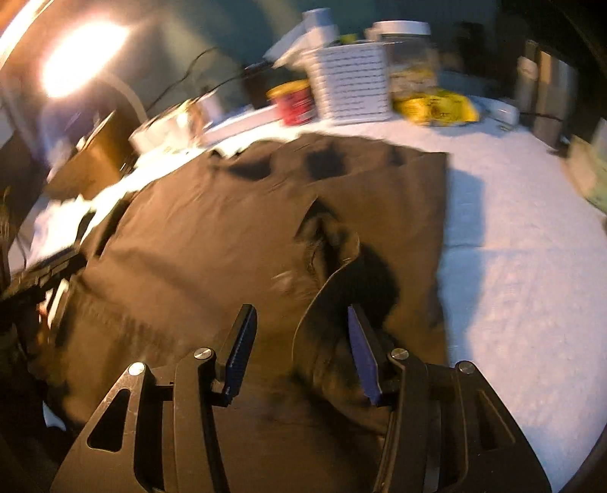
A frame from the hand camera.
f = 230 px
**I'm trying to figure out if the spot at 206,354 or the spot at 254,289 is closer to the camera. Which?**
the spot at 206,354

**The spot at 365,368 is how far from the camera in centimetres?**
around 7.9 cm

**Does the spot at 434,368 appear closer to the camera than the spot at 267,266 in this picture?**
yes

**Estimate the real-world distance between the spot at 254,289 and the spot at 365,368. Give it in centimetres.**
around 9.9 cm

**The spot at 472,260 vs the spot at 131,312, which is nearer the lens?**
the spot at 472,260

